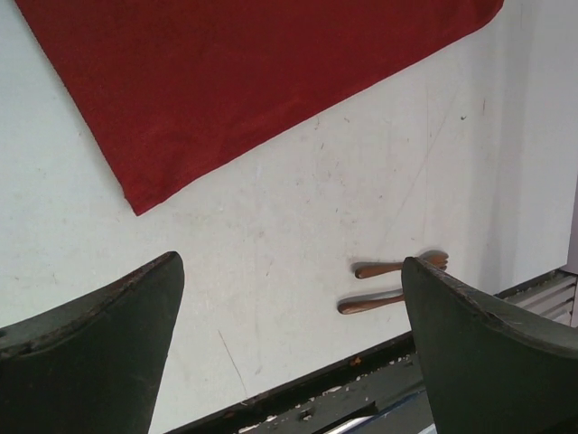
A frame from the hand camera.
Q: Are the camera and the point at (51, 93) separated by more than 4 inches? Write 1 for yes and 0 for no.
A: 1
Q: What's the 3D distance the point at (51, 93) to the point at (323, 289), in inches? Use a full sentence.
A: Going straight from the point at (51, 93) to the point at (323, 289) covers 10.6 inches.
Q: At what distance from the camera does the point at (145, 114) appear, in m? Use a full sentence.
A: From where the picture was taken, the point at (145, 114) is about 0.257 metres away.
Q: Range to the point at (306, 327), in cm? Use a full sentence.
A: From where the picture was taken, the point at (306, 327) is about 37.1 centimetres away.
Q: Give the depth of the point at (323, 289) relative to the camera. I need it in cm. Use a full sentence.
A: The point at (323, 289) lies at roughly 37.5 centimetres from the camera.
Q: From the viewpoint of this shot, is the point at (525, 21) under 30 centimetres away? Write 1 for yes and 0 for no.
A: 0
